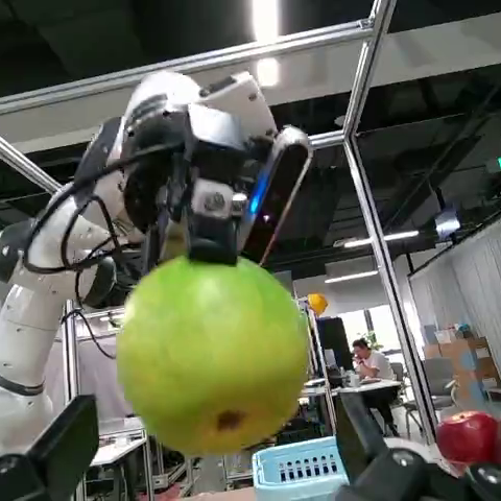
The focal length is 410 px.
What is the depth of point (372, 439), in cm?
10.6
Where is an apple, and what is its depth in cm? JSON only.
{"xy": [464, 435], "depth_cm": 48.8}
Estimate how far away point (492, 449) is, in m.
0.466
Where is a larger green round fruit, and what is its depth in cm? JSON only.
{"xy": [212, 350], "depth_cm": 16.8}
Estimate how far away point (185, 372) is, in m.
0.167
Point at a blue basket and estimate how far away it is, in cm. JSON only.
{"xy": [302, 470], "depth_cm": 84.9}
